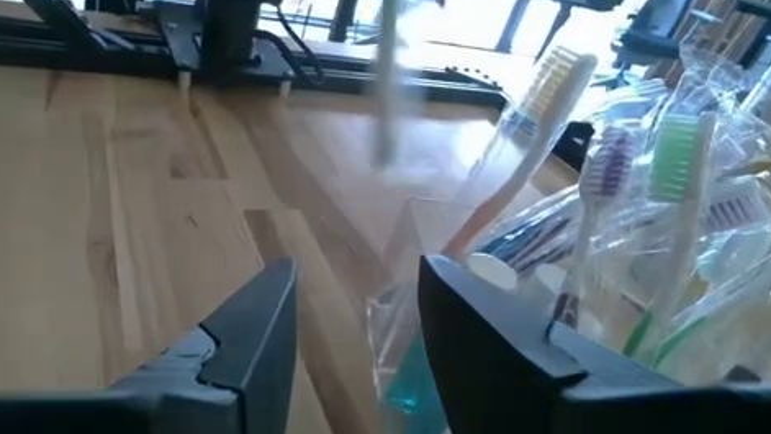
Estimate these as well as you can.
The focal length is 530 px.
Relative to the end effector, the toothbrush at pixel <681, 166> falls on the right.
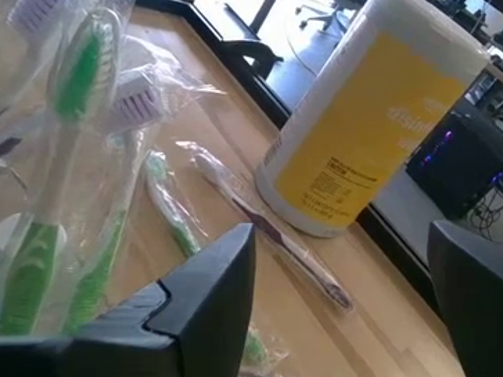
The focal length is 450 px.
Relative to the end effector, the container at pixel <403, 65> falls on the right.
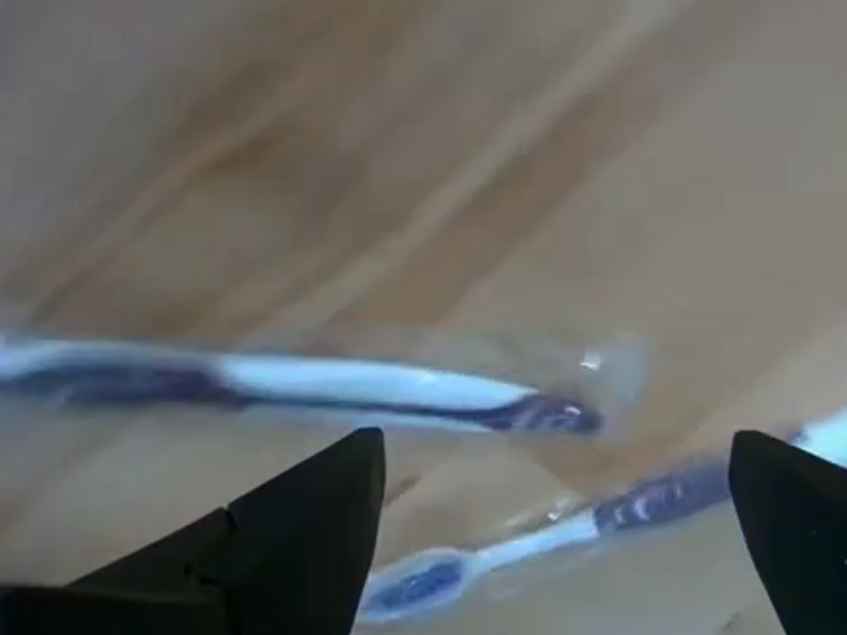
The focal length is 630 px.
Relative to the end effector, the toothbrush at pixel <74, 373> falls on the left.
